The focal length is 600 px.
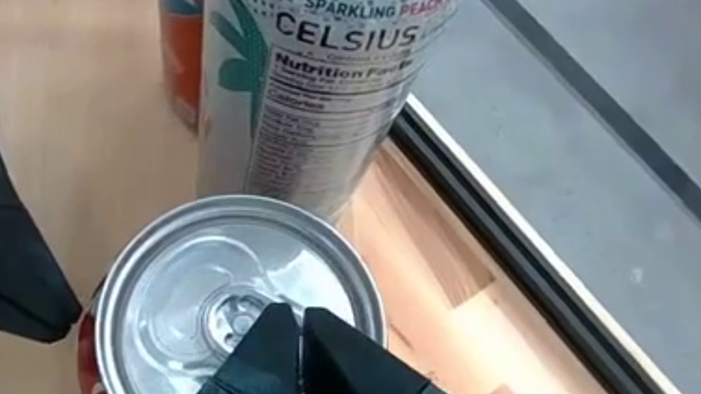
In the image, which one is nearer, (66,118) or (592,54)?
(66,118)

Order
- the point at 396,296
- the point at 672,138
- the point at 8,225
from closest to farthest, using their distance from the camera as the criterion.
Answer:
the point at 8,225
the point at 396,296
the point at 672,138

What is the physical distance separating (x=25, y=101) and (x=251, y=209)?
182 millimetres

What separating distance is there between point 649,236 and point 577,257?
0.683 feet

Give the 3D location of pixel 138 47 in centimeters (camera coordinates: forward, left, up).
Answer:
(27.9, 10.1, 7.1)

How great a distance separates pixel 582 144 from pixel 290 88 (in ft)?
5.36

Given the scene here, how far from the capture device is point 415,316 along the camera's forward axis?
16.01 inches

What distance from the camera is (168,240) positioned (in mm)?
118

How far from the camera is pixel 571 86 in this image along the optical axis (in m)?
1.74

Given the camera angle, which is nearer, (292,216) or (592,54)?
(292,216)

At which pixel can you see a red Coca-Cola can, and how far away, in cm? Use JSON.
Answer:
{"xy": [218, 324], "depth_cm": 11.1}

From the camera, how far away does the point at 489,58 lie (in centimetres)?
172.4

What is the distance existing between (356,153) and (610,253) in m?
1.48

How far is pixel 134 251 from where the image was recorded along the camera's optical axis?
115 mm

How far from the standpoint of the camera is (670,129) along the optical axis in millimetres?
1738

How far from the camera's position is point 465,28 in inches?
69.11

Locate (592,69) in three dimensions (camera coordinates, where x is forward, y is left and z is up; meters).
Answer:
(1.784, -0.645, 0.343)

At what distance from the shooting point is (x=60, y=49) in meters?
0.27
